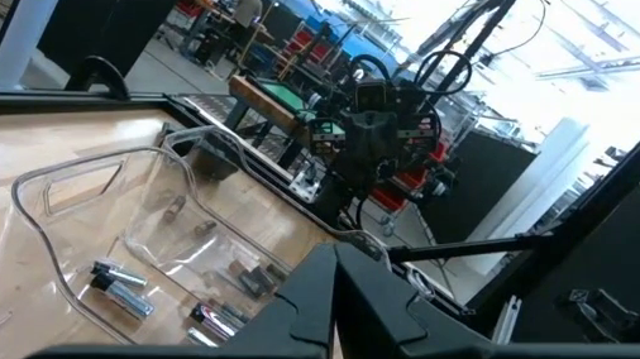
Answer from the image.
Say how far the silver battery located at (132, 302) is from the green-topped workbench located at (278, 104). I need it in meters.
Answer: 1.667 meters
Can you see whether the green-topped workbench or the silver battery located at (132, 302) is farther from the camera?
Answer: The green-topped workbench
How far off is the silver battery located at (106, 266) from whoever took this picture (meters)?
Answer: 0.339 meters
